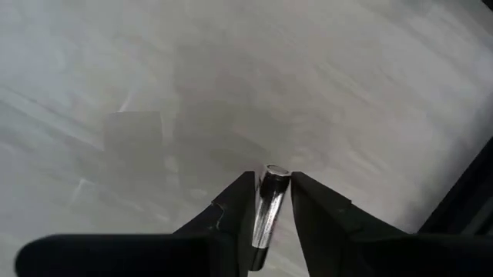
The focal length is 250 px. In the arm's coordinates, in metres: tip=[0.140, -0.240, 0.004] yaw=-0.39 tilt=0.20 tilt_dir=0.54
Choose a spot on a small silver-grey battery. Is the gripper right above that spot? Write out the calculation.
Small silver-grey battery: at (271, 192)
Where the gripper would land: (272, 181)
Error right in the picture ~ -0.001 m
Error up in the picture ~ -0.005 m
Picture right, in the arm's axes = (cos(yaw), sin(yaw)) = (cos(-0.39), sin(-0.39)) = (0.925, -0.380)
Picture up, in the arm's axes = (-sin(yaw), cos(yaw)) = (0.380, 0.925)
Move = error right * picture right + error up * picture up = -0.001 * (0.925, -0.380) + (-0.005) * (0.380, 0.925) = (-0.003, -0.004) m
Target = tip + move = (0.140, -0.240) + (-0.003, -0.004) = (0.137, -0.244) m
Distance to move = sqrt((-0.003)**2 + (-0.004)**2) = 0.005 m
Lined up (within 0.02 m)? 0.005 < 0.02, so yes
